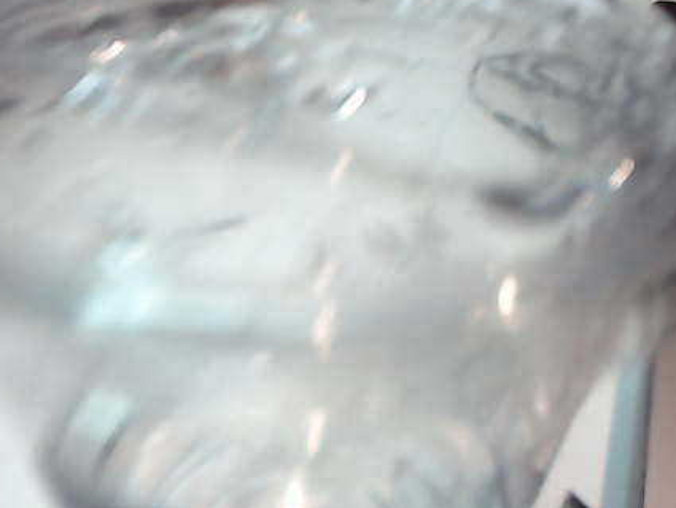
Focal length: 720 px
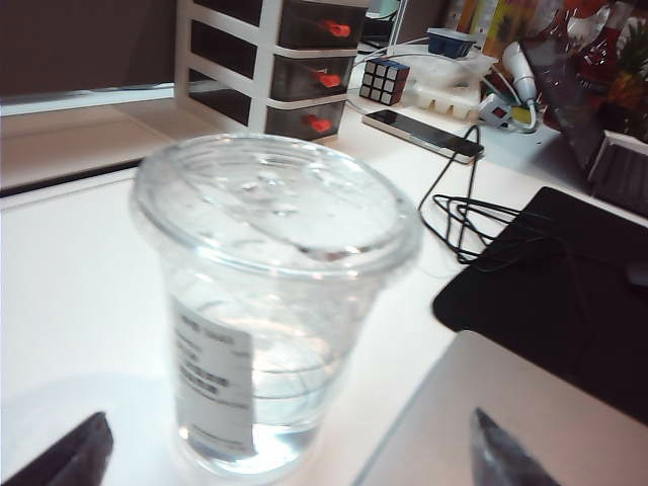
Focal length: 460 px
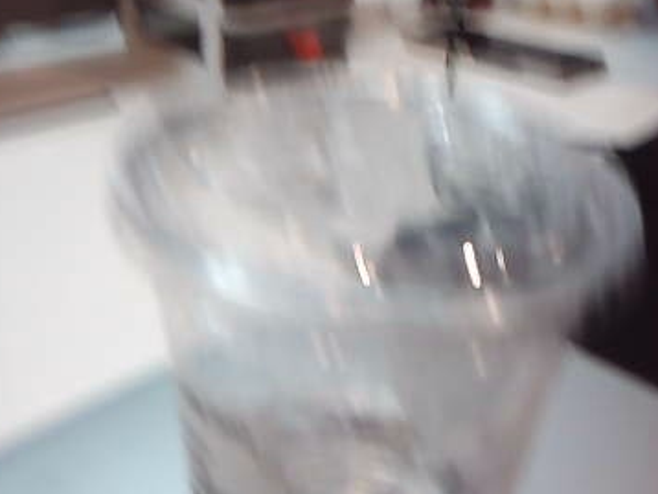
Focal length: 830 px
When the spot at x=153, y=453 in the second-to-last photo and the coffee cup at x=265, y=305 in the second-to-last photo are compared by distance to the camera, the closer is the coffee cup at x=265, y=305 in the second-to-last photo.
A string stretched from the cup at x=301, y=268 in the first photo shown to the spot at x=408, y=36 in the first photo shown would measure 25.3 centimeters.
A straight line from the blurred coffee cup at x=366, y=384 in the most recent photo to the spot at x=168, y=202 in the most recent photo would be 5.0 centimeters long.
